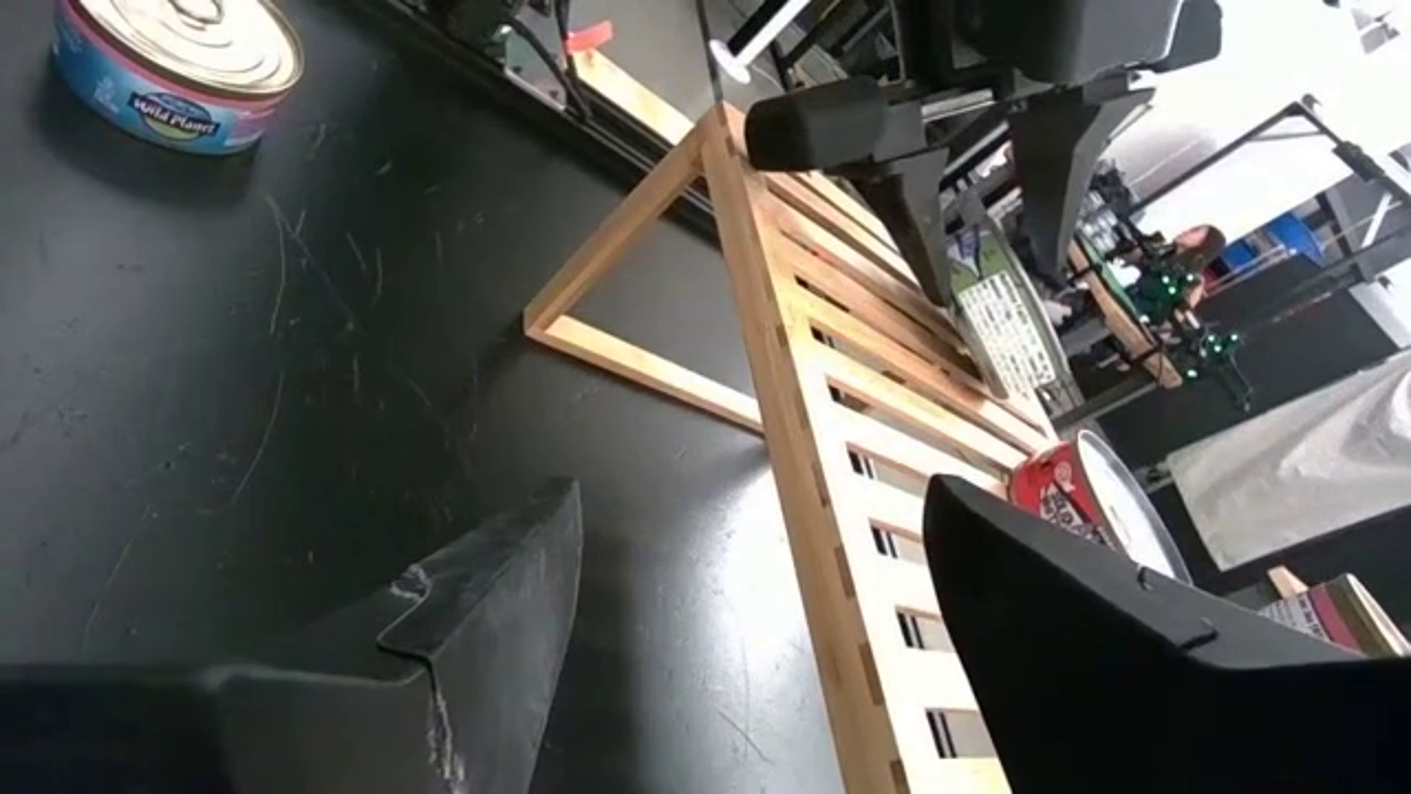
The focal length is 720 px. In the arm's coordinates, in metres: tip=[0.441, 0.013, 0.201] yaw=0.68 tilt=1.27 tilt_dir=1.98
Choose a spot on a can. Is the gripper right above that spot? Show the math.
Can: at (184, 67)
Where the gripper would land: below the picture
Error right in the picture: about -0.158 m
Error up in the picture: about 0.228 m
Picture right, in the arm's axes = (cos(yaw), sin(yaw)) = (cos(0.68), sin(0.68)) = (0.778, 0.629)
Picture up, in the arm's axes = (-sin(yaw), cos(yaw)) = (-0.629, 0.778)
Move = error right * picture right + error up * picture up = -0.158 * (0.778, 0.629) + 0.228 * (-0.629, 0.778) = (-0.266, 0.078) m
Target = tip + move = (0.441, 0.013) + (-0.266, 0.078) = (0.175, 0.091) m
Distance to move = sqrt((-0.266)^2 + 0.078^2) = 0.277 m
Lined up (within 0.02 m)? 0.277 >= 0.02, so no
